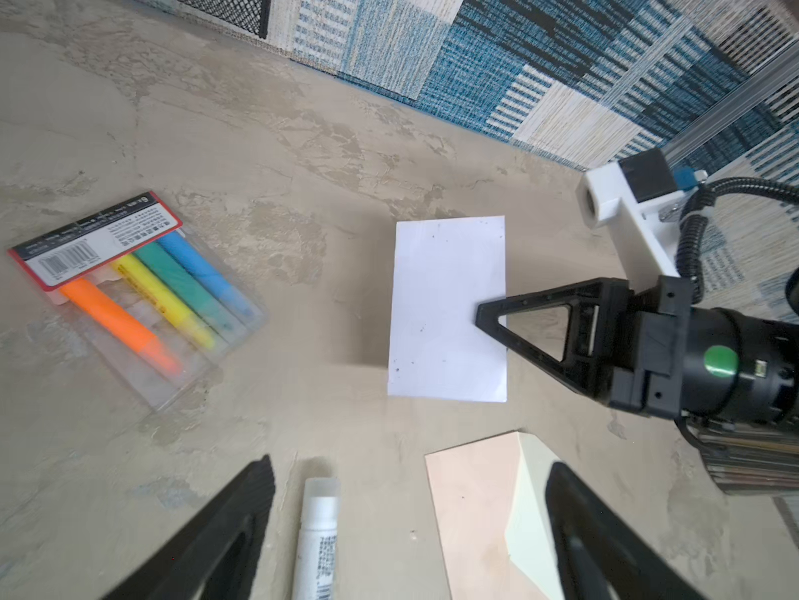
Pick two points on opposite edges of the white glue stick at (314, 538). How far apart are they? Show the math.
Physical size ≈ 2.4 cm
Endpoints: (298, 537), (336, 540)
Apparent size = √((336 - 298)² + (540 - 537)²) = 38 px
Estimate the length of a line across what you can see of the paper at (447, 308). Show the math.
Physical size ≈ 12.4 cm
Endpoints: (447, 219), (447, 399)
Apparent size = 399 - 219 = 180 px
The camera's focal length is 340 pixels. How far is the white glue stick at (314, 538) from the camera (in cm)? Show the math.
Depth = focal length · physical size / apparent size = 340 · 2.4 / 38 = 21.5 cm
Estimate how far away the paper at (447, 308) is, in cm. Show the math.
Depth = focal length · physical size / apparent size = 340 · 12.4 / 180 = 23.4 cm
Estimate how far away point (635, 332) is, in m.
0.168
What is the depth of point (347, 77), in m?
0.503
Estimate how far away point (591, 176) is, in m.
0.213
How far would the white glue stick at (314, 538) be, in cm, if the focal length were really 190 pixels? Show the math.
Depth = focal length · physical size / apparent size = 190 · 2.4 / 38 = 12.0 cm
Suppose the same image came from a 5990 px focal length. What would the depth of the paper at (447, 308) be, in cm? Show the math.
Depth = focal length · physical size / apparent size = 5990 · 12.4 / 180 = 412.6 cm
